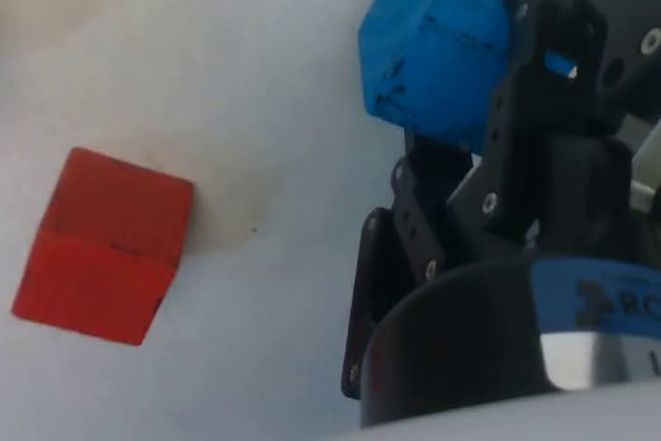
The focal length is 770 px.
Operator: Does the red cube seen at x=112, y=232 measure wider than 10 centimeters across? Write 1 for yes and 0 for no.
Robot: 0
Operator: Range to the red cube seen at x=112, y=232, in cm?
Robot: 27.7 centimeters
